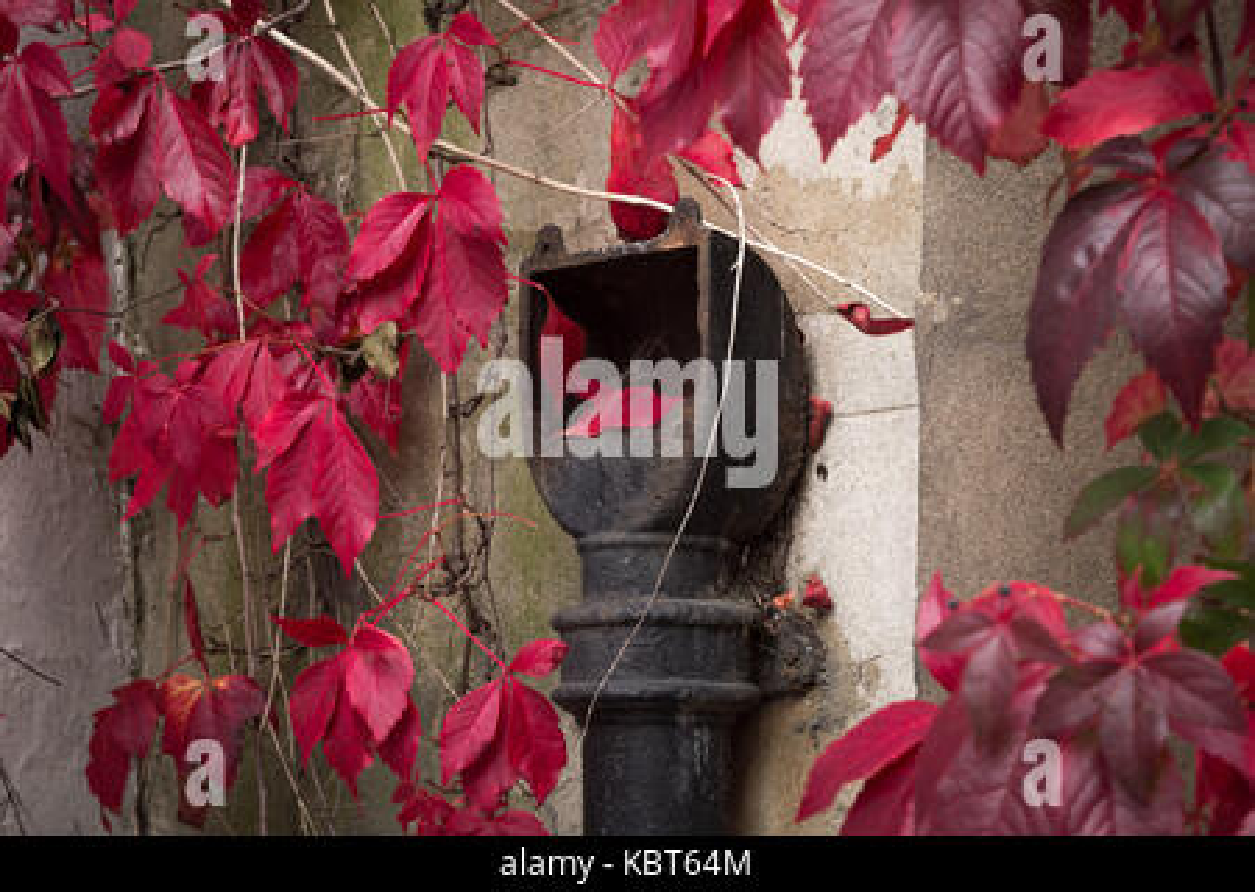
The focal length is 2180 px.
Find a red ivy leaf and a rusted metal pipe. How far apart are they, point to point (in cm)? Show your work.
Red ivy leaf: pixel (1142, 271), depth ≈ 90.5 cm
Rusted metal pipe: pixel (645, 514), depth ≈ 125.2 cm
Gap in the image plane ≈ 23.2 cm
Depth gap = 125.2 - 90.5 = 34.7 cm
Distance = sqrt(gap in the image plane^2 + depth gap^2) = sqrt(23.2^2 + 34.7^2) = 41.7 cm
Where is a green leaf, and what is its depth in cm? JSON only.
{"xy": [1105, 497], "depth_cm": 100.8}
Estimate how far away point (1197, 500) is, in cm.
99.1
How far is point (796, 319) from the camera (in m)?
1.30
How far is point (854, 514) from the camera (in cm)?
127.1
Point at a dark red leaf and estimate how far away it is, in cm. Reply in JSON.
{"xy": [1077, 291], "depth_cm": 91.2}
